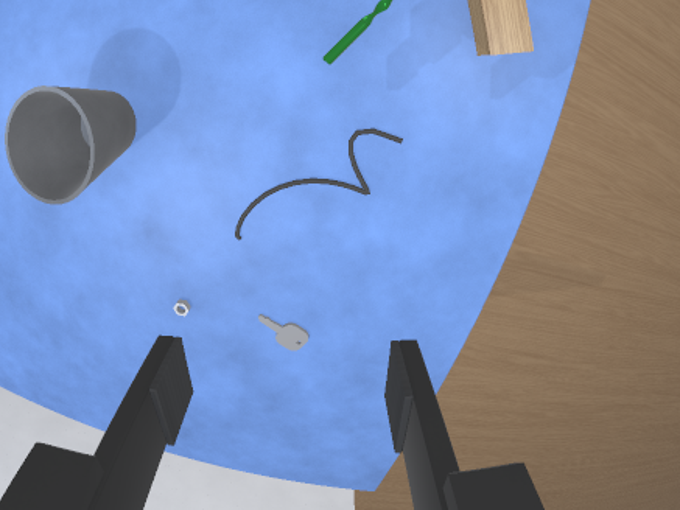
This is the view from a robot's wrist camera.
How far do I need to slide sideways to line up with the block?
Right 12.7 cm.
What is the current distance between the fingertips and the key?
Roughly 23.8 cm.
Is 50 cm more than the distance from the fingertips to the drill bit? True or false?
True.
What's the lateral misalignment of the cup relative to the jaws?
Left 18.5 cm.
